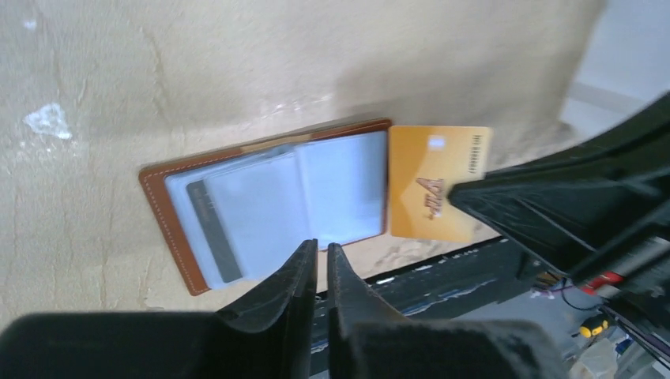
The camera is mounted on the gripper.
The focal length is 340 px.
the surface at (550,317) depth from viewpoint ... 58.6 centimeters
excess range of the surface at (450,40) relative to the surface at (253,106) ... 3.2 centimeters
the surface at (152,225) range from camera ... 20.6 centimeters
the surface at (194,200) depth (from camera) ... 19.7 centimeters
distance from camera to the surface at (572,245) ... 19.2 centimeters
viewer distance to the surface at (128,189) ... 18.8 centimeters
